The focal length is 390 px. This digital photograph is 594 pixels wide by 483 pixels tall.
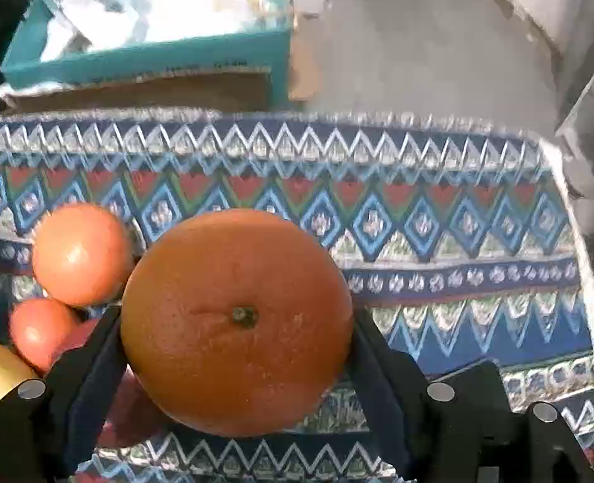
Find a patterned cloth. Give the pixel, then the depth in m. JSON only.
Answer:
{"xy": [441, 220], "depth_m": 0.264}

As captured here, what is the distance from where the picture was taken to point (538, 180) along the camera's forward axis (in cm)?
26.4

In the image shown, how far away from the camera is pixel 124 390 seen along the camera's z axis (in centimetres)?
15.3

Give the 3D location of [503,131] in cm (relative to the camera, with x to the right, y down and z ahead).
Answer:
(17.2, -8.5, 27.5)

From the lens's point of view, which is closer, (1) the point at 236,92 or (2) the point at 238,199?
(2) the point at 238,199

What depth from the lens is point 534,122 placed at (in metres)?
0.905

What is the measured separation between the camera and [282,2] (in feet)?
1.263

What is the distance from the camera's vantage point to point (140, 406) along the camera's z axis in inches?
6.05

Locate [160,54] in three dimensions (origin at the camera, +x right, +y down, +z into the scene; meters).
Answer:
(-0.142, -0.200, 0.361)

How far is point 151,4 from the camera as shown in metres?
0.370

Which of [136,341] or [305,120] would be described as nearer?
[136,341]

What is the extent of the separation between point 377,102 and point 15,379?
0.865 m

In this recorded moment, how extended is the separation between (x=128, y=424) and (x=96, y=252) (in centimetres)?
9.2

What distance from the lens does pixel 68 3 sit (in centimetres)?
35.6

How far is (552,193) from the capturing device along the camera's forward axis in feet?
0.856

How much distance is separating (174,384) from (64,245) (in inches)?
5.56

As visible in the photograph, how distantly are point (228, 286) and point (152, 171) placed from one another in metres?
0.196

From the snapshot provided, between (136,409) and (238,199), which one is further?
(238,199)
